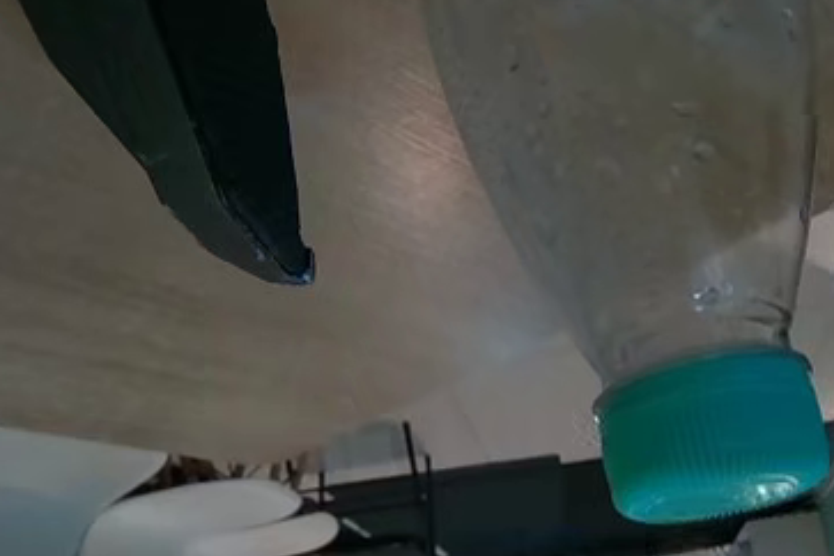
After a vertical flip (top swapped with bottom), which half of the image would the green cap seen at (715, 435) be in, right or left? right
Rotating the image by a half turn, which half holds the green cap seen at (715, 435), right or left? left
